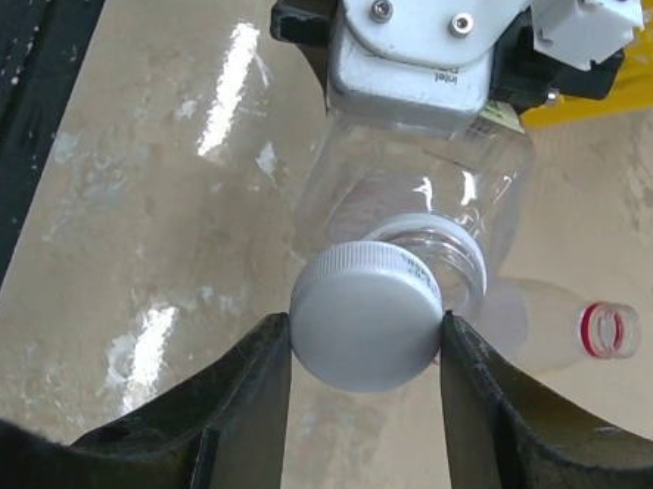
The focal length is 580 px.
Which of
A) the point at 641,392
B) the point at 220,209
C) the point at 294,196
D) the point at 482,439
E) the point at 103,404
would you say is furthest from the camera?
the point at 641,392

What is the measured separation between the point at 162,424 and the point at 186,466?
0.062ft

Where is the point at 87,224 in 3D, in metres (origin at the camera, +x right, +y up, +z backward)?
(-0.156, 0.013, -0.392)

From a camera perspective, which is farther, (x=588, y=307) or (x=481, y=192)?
(x=588, y=307)

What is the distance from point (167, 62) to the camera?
426 millimetres

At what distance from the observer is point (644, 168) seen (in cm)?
68.1

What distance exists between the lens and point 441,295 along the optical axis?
0.463ft

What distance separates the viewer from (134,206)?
0.407 m

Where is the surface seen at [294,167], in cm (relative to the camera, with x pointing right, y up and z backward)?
(-2.5, 6.1, -46.4)

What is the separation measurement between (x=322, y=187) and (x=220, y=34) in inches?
12.06

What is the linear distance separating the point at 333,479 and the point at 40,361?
0.231 metres

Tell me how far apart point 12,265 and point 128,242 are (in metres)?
0.070

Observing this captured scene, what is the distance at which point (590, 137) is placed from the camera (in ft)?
2.088

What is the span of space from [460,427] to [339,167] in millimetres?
99

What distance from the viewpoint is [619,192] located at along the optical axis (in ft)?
2.143

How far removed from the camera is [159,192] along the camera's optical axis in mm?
415

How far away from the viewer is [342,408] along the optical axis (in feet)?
1.522

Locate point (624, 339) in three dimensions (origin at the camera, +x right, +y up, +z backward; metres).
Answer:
(0.162, -0.052, -0.301)

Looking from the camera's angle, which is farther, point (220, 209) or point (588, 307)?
point (220, 209)

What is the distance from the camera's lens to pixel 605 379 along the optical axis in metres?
0.614

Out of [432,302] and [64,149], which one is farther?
[64,149]

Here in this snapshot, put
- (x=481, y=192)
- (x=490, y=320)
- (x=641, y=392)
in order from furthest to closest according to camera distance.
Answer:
(x=641, y=392), (x=490, y=320), (x=481, y=192)

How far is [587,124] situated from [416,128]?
1.832 feet
